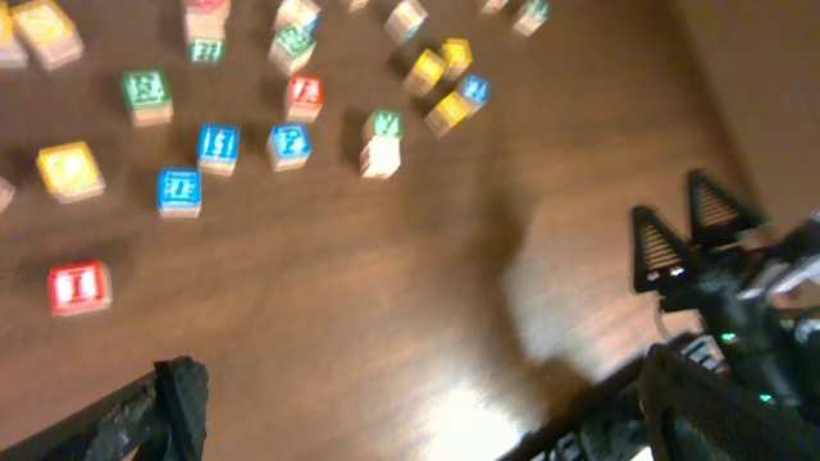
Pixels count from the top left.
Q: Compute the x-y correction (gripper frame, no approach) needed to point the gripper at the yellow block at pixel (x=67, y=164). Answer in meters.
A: 0.26 m left, 0.02 m down.
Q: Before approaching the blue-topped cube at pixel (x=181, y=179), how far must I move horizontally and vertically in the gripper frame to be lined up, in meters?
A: 0.19 m left, 0.04 m down.
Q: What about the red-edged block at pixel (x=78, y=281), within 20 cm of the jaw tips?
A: No.
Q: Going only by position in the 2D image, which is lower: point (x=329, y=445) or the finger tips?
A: Point (x=329, y=445).
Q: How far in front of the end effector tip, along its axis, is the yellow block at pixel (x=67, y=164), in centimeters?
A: 23 cm.
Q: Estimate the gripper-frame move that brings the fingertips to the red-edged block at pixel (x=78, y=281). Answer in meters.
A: 0.24 m left, 0.09 m down, 0.18 m forward.
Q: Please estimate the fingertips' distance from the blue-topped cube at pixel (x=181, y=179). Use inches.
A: 13 in.
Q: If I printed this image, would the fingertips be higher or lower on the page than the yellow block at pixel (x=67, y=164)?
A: Lower.
